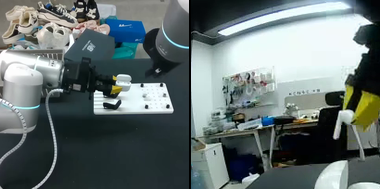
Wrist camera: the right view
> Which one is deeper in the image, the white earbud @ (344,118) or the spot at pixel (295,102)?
The spot at pixel (295,102).
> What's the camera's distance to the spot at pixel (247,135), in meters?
3.29 meters.
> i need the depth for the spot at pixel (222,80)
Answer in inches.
151 inches.
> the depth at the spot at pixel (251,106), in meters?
3.53 meters.
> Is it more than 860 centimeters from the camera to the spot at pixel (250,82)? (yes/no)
No.
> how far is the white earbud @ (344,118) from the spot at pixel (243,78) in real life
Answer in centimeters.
358 centimeters.
